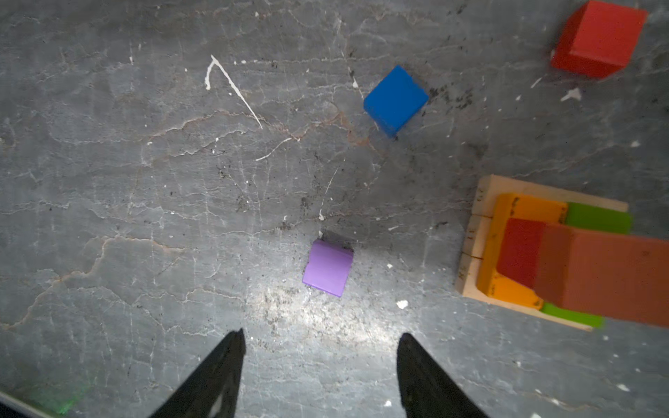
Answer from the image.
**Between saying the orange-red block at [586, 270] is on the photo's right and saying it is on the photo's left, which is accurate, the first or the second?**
the first

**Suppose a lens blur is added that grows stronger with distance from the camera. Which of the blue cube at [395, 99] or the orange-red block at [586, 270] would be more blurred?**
the blue cube

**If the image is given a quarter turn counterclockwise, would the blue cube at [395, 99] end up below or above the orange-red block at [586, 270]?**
below

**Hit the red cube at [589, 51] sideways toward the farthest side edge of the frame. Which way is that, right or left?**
left

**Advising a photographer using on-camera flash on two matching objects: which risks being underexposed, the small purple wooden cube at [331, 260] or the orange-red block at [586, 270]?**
the small purple wooden cube

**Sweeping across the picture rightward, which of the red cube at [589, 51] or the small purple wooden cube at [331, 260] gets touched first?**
the small purple wooden cube

